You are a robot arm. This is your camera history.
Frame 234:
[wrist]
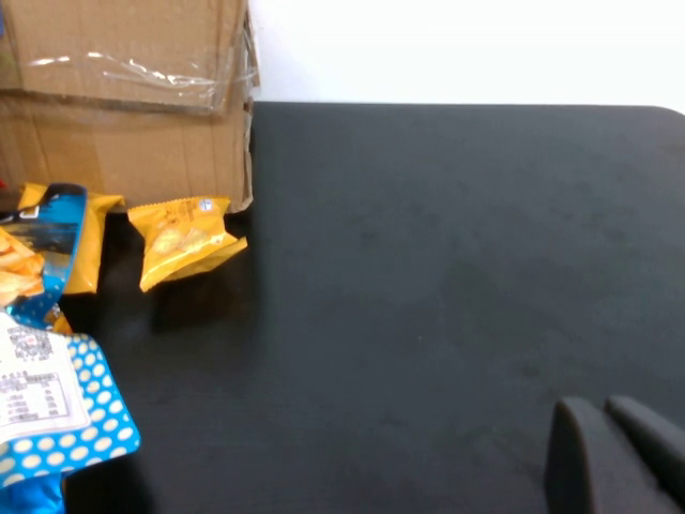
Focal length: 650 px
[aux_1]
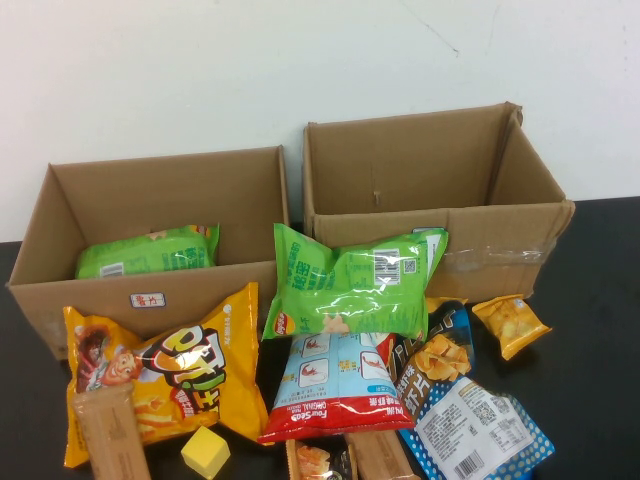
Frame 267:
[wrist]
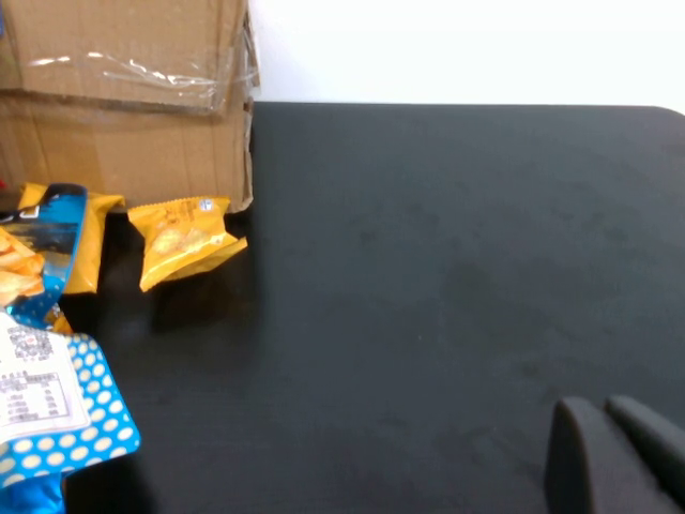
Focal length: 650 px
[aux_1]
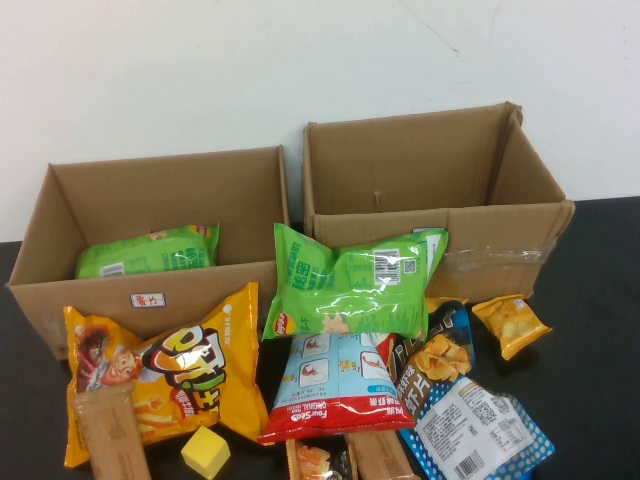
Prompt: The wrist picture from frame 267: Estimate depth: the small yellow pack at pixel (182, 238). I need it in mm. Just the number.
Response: 430

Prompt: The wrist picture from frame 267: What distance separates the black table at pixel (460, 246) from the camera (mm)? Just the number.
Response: 492

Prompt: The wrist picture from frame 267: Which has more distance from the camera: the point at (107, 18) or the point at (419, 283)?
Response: point at (419, 283)

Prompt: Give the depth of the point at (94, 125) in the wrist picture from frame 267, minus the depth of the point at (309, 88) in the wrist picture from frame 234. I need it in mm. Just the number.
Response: -231

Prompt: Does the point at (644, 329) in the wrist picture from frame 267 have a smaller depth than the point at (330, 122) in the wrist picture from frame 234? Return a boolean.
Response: true

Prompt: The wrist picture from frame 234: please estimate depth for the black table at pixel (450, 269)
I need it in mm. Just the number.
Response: 472

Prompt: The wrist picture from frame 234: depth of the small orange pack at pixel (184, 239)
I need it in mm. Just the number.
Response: 430

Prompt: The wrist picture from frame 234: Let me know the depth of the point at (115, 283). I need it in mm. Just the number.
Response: 428

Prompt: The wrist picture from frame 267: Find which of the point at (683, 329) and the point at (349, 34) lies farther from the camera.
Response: point at (349, 34)

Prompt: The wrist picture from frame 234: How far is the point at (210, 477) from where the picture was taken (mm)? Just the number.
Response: 333

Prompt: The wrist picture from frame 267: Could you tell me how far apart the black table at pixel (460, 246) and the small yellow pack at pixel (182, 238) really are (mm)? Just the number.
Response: 205

